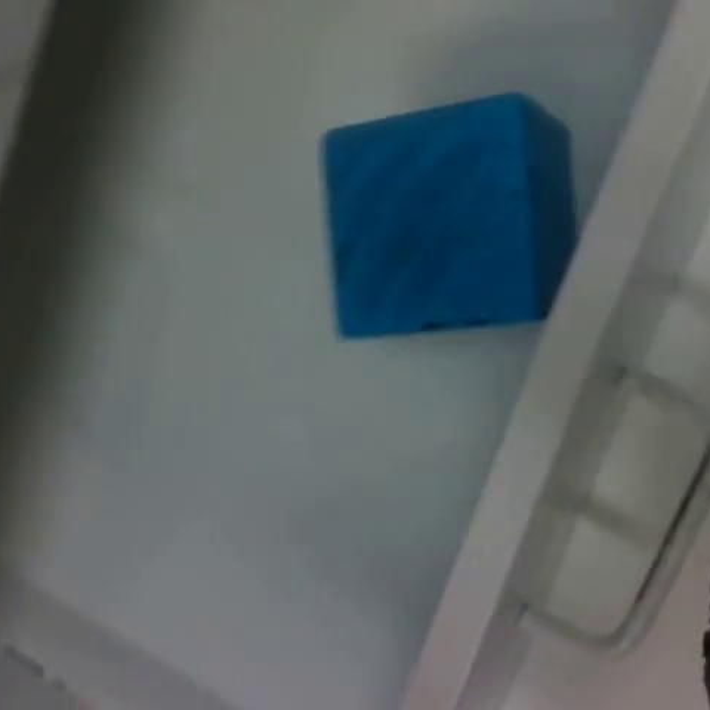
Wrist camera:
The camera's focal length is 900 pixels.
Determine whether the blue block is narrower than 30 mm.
no
